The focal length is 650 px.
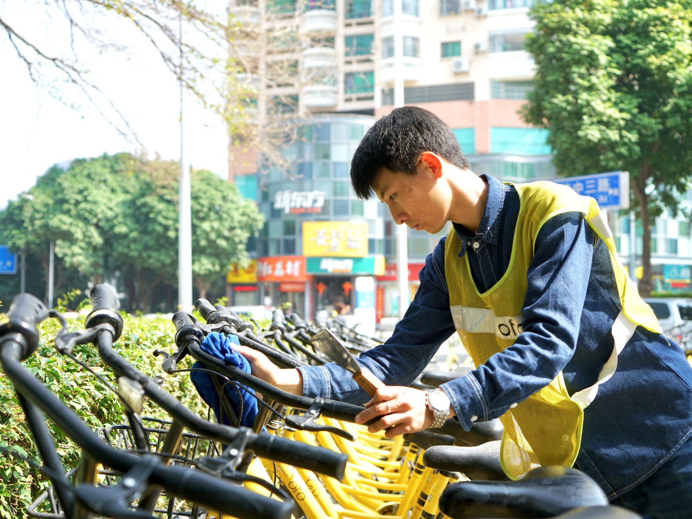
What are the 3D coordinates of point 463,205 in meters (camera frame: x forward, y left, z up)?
(1.68, -0.30, 0.14)

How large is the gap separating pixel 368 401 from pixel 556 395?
484 millimetres

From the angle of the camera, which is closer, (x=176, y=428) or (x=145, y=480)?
(x=145, y=480)

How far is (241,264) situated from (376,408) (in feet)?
105

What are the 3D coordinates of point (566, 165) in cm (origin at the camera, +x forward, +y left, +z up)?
(1551, -527, 225)

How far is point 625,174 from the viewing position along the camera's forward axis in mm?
11365

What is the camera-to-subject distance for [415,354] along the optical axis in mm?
1886

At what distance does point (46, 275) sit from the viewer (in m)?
33.1

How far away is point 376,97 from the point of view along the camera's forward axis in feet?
113

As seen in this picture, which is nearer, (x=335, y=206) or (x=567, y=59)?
(x=567, y=59)

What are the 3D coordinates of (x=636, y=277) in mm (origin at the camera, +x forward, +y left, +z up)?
(22211, -9964, -600)

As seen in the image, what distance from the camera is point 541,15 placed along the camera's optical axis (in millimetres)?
15735

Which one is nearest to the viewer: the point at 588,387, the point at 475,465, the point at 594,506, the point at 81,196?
the point at 594,506

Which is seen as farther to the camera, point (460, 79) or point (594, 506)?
point (460, 79)

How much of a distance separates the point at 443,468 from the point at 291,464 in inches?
46.7

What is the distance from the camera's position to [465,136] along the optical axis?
32685mm

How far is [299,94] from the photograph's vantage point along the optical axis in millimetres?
9544

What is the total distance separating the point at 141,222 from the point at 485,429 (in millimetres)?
30580

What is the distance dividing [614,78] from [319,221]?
19.0 m

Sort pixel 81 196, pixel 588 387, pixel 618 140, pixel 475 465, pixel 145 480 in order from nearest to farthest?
pixel 145 480, pixel 588 387, pixel 475 465, pixel 618 140, pixel 81 196

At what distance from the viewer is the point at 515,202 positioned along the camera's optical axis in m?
1.68

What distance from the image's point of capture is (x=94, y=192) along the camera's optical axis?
31.1m

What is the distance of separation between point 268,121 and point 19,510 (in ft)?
23.7
